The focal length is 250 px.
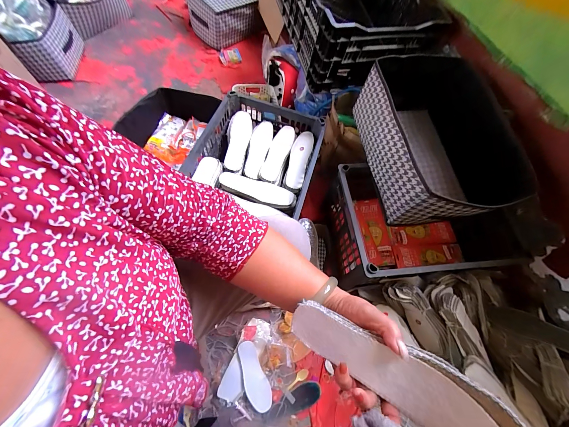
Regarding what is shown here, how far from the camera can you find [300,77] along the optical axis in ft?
3.37

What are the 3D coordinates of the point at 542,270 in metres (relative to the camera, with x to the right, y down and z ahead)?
(0.736, 0.162, 0.706)

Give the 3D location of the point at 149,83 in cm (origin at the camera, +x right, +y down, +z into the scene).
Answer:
(-69.9, -67.3, 128.0)

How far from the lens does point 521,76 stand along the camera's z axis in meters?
0.67

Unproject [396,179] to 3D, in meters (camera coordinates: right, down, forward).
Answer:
(0.273, -0.084, 0.607)

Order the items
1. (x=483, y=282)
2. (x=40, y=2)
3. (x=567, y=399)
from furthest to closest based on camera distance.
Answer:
(x=40, y=2) → (x=483, y=282) → (x=567, y=399)

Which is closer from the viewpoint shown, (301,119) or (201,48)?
(301,119)

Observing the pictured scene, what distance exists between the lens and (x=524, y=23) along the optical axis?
0.66m

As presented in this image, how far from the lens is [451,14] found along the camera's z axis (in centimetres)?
71.5

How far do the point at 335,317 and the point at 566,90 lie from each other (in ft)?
2.64

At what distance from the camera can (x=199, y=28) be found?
1458 millimetres

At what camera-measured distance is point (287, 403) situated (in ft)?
2.25

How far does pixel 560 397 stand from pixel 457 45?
1.01m

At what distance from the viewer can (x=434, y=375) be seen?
23.7 cm

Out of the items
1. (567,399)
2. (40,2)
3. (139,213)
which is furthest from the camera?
(40,2)

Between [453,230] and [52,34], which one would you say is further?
[52,34]

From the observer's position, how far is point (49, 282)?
0.16 metres

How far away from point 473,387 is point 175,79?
5.199 ft

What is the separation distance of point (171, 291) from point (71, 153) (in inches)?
6.35

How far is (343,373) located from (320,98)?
0.87 m

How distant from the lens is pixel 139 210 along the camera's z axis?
0.24m

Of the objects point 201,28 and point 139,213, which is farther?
point 201,28

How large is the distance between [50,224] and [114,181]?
58 millimetres
